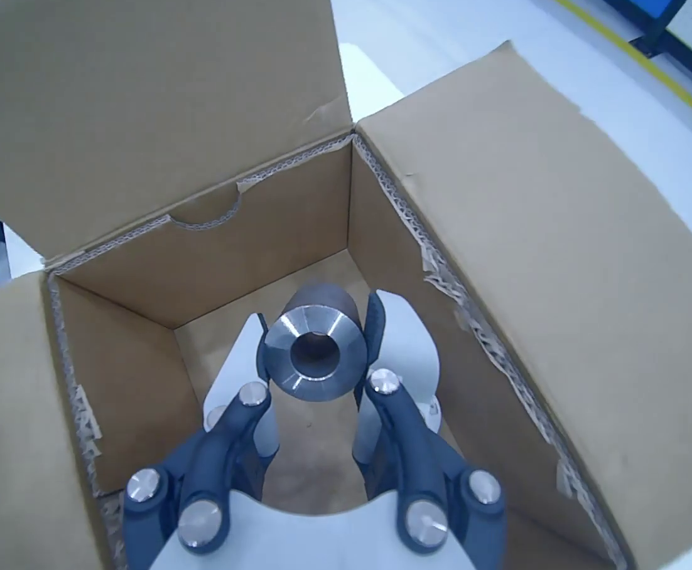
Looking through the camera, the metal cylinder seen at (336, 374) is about 10.3 centimetres away.
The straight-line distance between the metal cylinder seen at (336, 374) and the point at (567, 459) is 13.6 centimetres.
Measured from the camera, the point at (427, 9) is 166.2 centimetres away.
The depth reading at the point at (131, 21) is 13.4 centimetres.
